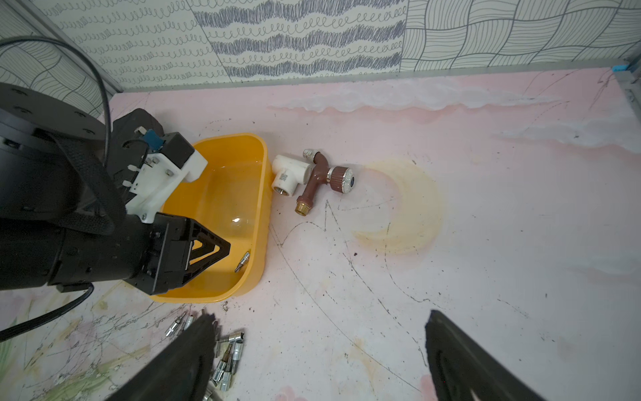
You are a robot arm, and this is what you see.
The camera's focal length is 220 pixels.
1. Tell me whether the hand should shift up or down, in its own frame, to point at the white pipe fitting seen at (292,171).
Down.
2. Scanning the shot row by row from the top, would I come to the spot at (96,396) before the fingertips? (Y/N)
N.
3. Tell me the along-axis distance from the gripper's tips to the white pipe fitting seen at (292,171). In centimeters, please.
28.1cm.
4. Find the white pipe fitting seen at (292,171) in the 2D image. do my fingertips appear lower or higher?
Lower.
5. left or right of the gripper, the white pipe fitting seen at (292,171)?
Left.
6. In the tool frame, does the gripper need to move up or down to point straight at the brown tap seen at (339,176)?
Down.
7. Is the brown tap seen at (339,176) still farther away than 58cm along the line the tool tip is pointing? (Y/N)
N.
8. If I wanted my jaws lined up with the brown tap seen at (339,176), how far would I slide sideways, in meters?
Right 0.031m.
